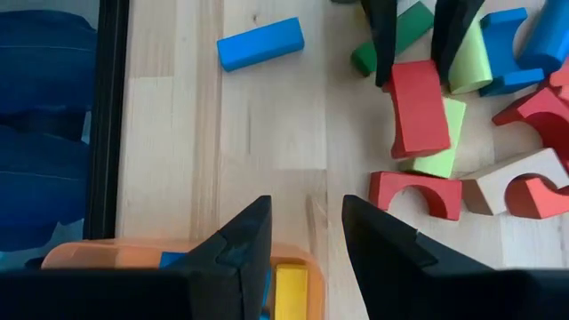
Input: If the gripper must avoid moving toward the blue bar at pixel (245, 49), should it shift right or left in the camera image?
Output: right
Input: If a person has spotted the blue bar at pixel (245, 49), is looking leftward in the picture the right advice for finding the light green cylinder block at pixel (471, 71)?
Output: no
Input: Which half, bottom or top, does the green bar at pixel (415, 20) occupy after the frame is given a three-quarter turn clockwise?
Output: top
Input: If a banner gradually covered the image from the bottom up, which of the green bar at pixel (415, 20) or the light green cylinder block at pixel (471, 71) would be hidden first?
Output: the light green cylinder block
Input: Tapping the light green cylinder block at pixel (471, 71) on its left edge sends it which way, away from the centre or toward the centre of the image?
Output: away from the centre
